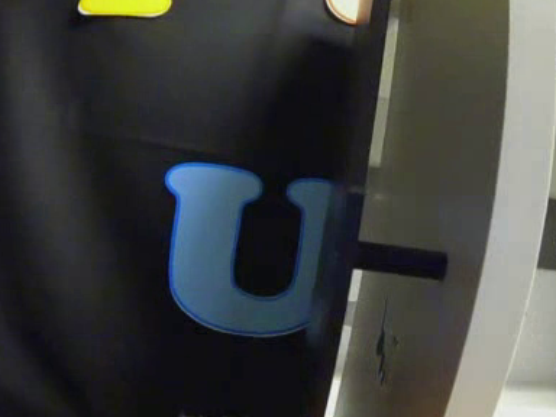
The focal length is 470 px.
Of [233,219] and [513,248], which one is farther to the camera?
[233,219]

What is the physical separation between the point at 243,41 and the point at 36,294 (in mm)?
153

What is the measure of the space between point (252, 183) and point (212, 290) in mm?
52

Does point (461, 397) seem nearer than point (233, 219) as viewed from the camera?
Yes

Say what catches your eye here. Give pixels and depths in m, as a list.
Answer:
- short dark handle (401, 261): 0.091 m

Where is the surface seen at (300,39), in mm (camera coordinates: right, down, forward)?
(9, -80, 181)

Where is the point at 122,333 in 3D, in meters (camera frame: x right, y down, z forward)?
(-0.067, 0.060, 0.184)

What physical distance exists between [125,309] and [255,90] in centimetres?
11.6

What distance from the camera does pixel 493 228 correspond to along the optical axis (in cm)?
7.3

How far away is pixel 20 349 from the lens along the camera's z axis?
185 millimetres

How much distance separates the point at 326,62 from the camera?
7.13 inches

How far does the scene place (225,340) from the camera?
0.604ft

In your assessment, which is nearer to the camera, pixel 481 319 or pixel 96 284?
pixel 481 319

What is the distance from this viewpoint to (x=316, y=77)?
0.18 meters

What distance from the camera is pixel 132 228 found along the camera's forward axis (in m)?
0.18

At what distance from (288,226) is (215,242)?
0.03 metres

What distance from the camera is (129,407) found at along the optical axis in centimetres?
18.5

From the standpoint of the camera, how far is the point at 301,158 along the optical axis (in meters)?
0.18
